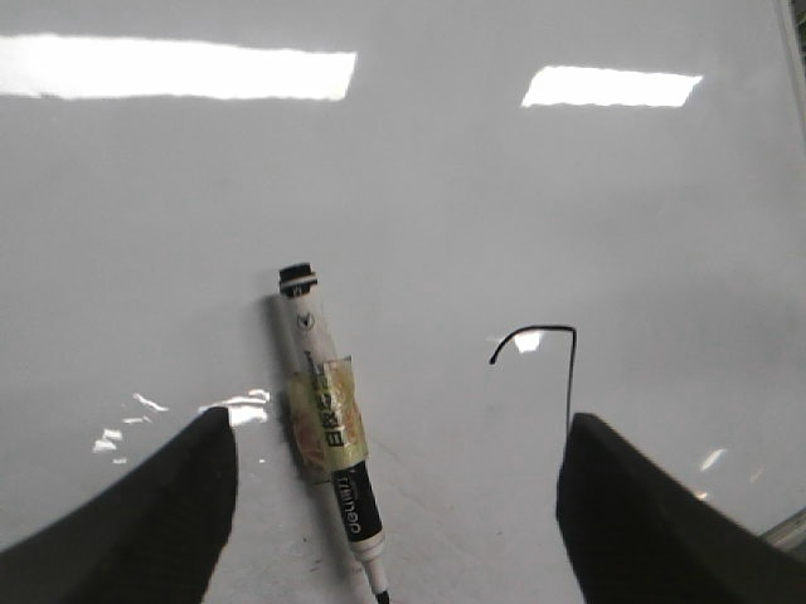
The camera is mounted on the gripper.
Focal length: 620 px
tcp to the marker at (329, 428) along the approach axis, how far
10.6 centimeters

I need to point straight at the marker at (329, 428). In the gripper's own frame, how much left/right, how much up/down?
left 2.7 centimeters; down 6.6 centimeters

